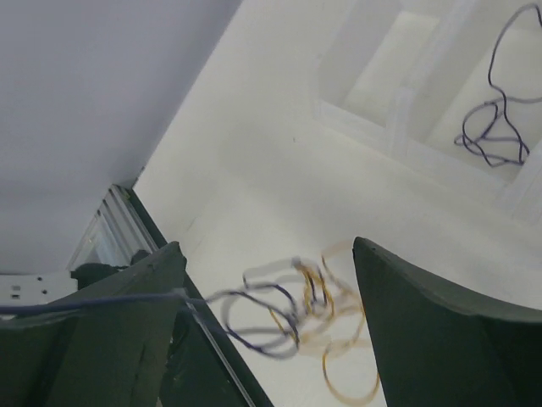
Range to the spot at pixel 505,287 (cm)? 28.7
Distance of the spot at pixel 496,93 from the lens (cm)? 32.1
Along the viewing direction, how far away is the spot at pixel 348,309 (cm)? 36.5
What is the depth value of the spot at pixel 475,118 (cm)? 32.7
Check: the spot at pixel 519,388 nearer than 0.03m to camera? no
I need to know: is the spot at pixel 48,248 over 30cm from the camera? yes
